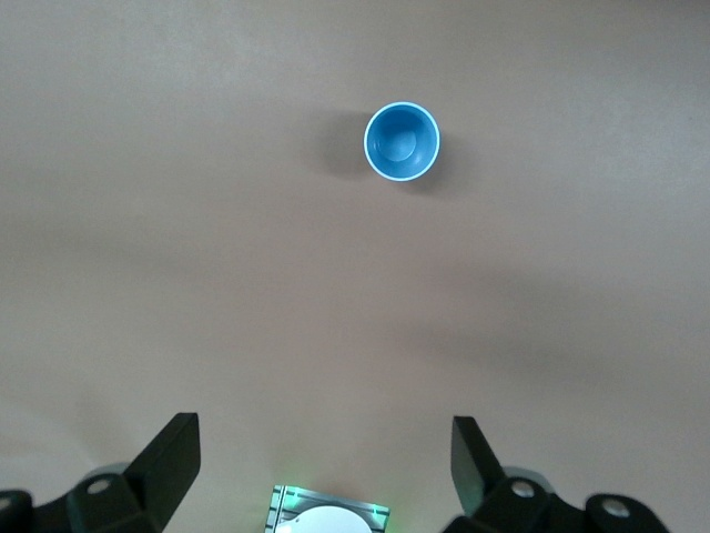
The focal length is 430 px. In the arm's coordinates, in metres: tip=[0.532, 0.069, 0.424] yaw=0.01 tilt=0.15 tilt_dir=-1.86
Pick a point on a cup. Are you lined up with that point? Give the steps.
Cup: pixel (401, 142)
Going straight down, the gripper lands at: (360, 230)
Gap right in the image: about 0.052 m
Gap up in the image: about 0.112 m
Image right, in the arm's axes = (cos(yaw), sin(yaw)) = (cos(0.01), sin(0.01)) = (1.000, 0.010)
Image up, in the arm's axes = (-sin(yaw), cos(yaw)) = (-0.010, 1.000)
Move = gap right * image right + gap up * image up = 0.052 * (1.000, 0.010) + 0.112 * (-0.010, 1.000) = (0.051, 0.113) m
Goal = tip + move = (0.532, 0.069) + (0.051, 0.113) = (0.583, 0.182) m
Length of the move = sqrt(0.051^2 + 0.113^2) = 0.124 m
Lined up (within 0.02 m)? 0.124 >= 0.02, so no
